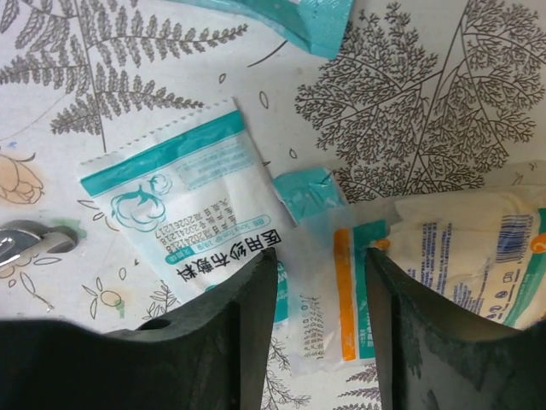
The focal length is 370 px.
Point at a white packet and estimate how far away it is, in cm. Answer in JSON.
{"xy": [182, 190], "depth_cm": 13.3}
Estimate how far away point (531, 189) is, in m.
0.153
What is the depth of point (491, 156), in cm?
14.4
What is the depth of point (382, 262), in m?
0.122
